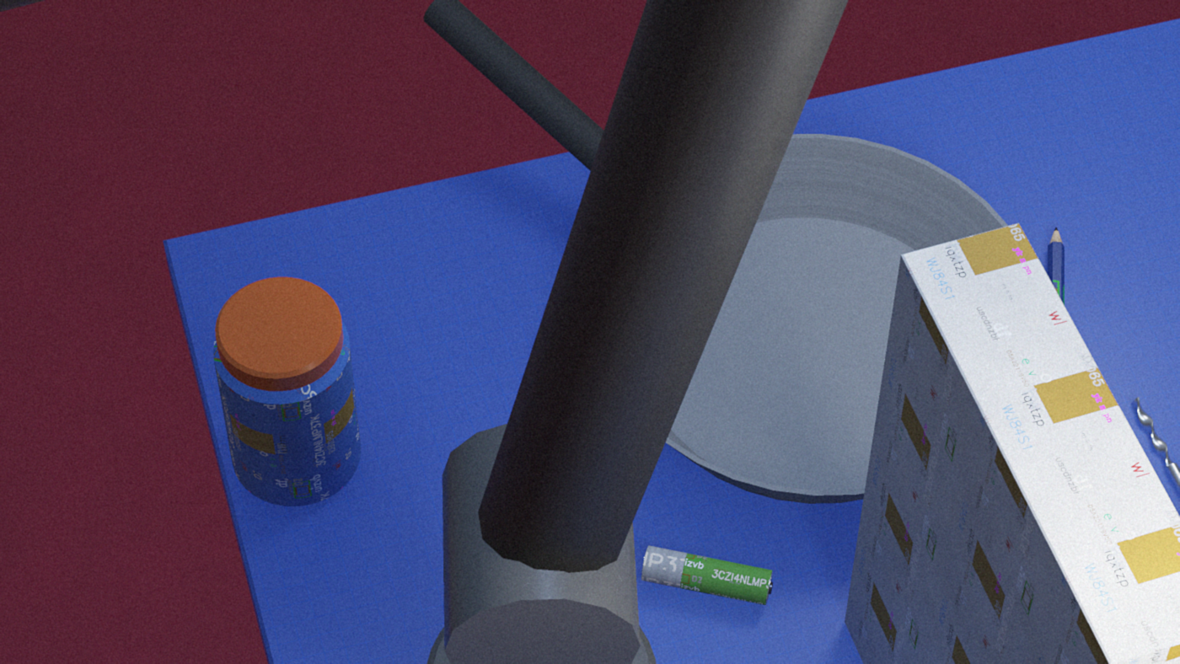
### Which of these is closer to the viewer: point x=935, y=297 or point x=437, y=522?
Point x=935, y=297

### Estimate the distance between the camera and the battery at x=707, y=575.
Approx. 1.42 metres

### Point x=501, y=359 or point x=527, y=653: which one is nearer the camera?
Point x=527, y=653

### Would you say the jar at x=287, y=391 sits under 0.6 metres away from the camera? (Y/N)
N

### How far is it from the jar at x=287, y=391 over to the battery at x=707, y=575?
Approx. 0.23 metres

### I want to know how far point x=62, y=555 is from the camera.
Approx. 2.29 metres

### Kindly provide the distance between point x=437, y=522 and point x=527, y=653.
Approx. 0.22 metres

